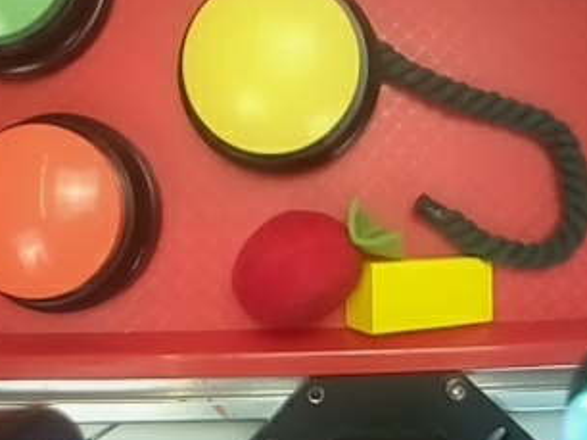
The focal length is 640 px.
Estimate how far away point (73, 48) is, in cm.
27.7
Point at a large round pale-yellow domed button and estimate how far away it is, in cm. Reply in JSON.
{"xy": [271, 66], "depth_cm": 25.2}
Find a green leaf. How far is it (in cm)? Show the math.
Location: (371, 235)
Edge pixels: (348, 215), (402, 258)
Apparent size = sqrt((402 - 348)**2 + (258 - 215)**2) = 69 px
True size ~ 2.8 cm
Depth = focal length * true size / apparent size = 640 * 2.8 / 69 = 26.0 cm
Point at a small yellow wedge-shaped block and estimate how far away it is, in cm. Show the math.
Location: (419, 296)
Edge pixels: (416, 260), (423, 329)
Apparent size = sqrt((423 - 416)**2 + (329 - 260)**2) = 69 px
True size ~ 2.9 cm
Depth = focal length * true size / apparent size = 640 * 2.9 / 69 = 26.9 cm
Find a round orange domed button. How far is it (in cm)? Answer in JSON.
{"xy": [41, 208], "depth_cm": 24.7}
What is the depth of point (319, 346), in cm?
26.9
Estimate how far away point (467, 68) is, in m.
0.288
